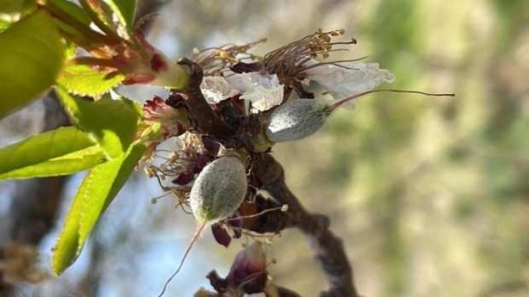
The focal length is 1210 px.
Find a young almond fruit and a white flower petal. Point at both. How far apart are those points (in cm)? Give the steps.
Young almond fruit: at (311, 115), depth ≈ 16.9 cm
White flower petal: at (348, 77), depth ≈ 18.1 cm
Gap across the image ≈ 0.9 cm
Depth gap = 18.1 - 16.9 = 1.2 cm
Distance = √(gap across the image² + depth gap²) = √(0.9² + 1.2²) = 1.5 cm
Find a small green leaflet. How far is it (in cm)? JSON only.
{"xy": [92, 204], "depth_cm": 16.8}
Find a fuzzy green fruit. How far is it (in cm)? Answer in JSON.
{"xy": [218, 189], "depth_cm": 16.4}
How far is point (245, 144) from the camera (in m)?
0.174
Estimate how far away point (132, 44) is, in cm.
16.3
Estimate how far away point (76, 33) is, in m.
0.158
